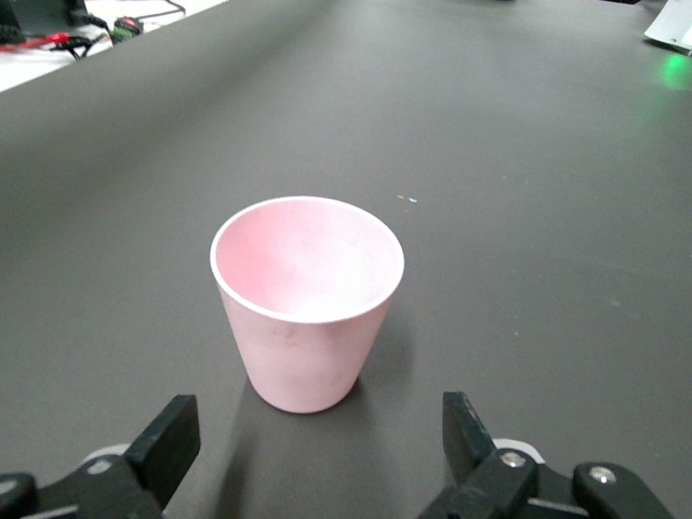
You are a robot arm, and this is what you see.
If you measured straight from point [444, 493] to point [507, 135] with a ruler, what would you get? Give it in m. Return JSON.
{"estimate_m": 0.465}

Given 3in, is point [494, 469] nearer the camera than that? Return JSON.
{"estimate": false}

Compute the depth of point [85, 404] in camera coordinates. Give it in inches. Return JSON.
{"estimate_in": 7.6}

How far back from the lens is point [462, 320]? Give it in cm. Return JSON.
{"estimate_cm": 25.8}

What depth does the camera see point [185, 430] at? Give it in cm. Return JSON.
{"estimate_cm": 13.8}

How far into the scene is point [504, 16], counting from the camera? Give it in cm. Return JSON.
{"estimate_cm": 103.2}

